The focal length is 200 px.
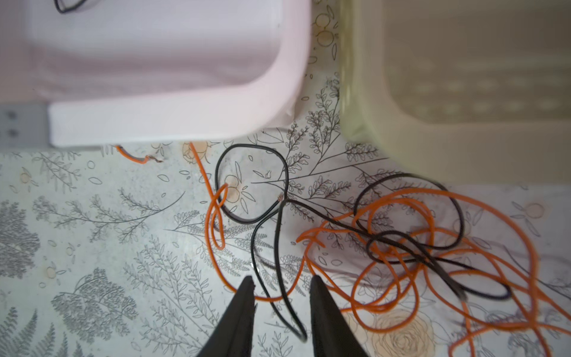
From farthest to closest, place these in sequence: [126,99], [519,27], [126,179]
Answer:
[126,179] → [519,27] → [126,99]

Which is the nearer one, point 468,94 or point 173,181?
point 468,94

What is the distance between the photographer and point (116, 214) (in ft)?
0.478

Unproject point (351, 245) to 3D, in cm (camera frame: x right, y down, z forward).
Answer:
(4.1, 3.9, 12.7)

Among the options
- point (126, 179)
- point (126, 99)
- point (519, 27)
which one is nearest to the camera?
point (126, 99)

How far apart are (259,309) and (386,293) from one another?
82mm

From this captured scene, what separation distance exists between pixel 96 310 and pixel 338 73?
9.36 inches

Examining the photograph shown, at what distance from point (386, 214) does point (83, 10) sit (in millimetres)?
236

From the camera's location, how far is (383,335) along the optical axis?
0.129m

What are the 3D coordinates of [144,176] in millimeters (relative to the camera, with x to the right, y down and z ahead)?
(-100, -1, 140)

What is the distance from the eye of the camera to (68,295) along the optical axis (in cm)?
15.7

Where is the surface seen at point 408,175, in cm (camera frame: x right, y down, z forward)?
(7.2, -0.2, 11.9)

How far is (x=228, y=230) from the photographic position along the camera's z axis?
0.447 feet

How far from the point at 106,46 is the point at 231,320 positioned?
177 millimetres

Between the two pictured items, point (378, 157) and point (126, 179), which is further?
point (126, 179)

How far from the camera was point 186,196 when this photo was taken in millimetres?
138

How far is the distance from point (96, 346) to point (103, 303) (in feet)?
0.113

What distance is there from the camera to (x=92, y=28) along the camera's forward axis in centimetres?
13.2

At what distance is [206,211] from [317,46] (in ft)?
0.396

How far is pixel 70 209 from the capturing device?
0.150 metres

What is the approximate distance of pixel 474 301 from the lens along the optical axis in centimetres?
12.1

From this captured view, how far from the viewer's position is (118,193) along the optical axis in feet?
0.473

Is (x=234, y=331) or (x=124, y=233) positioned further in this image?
(x=124, y=233)
